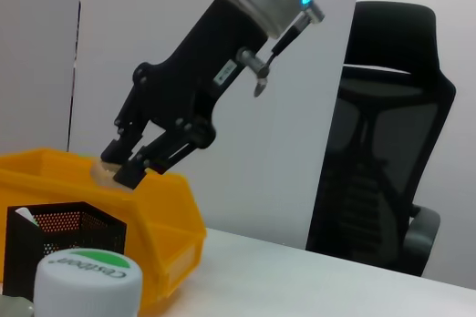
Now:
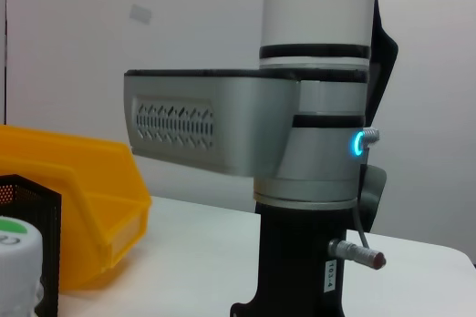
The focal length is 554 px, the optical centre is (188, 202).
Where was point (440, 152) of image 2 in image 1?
out of view
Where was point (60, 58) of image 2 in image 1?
[124, 91]
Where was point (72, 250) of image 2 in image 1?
hidden
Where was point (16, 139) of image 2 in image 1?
[82, 167]
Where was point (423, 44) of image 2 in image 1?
out of view
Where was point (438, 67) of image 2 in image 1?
out of view
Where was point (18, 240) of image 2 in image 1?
[124, 274]
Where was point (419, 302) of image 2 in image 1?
out of view
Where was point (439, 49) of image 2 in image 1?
out of view
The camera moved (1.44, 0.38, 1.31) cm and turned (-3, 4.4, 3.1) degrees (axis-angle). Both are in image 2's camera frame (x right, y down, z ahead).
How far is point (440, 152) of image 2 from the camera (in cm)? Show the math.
Match in image 1: out of view, so can't triangulate
Depth by eye ≈ 222.3 cm
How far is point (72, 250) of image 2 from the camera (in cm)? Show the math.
Match in image 1: hidden, so can't triangulate
Depth by eye ≈ 49.0 cm
